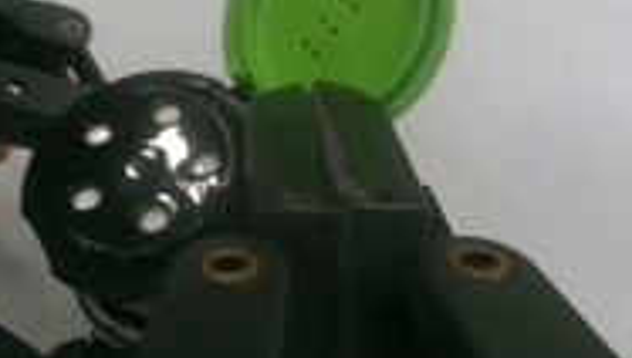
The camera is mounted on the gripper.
Compare the depth of the spot at pixel (5, 103) and the spot at pixel (76, 200); which is closer to the camera?

The spot at pixel (76, 200)

the spot at pixel (461, 96) or the spot at pixel (92, 224) nearer to camera

The spot at pixel (92, 224)

Could you estimate how much farther the spot at pixel (167, 173) is from the camera than the spot at pixel (508, 332)?

34 mm

Estimate the true distance between the spot at pixel (167, 173) and the green lid seen at (343, 1).

40 mm

